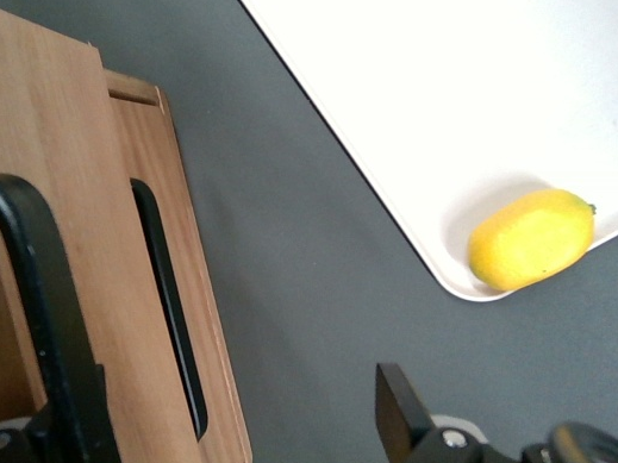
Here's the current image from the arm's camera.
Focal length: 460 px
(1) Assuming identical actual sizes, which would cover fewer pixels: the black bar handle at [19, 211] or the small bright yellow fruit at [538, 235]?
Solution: the small bright yellow fruit
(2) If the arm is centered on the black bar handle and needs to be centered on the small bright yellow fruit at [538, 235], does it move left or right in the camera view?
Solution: right
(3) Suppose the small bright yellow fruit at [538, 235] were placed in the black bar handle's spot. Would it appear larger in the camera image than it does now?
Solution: yes
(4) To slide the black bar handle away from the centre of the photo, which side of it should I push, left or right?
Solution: right
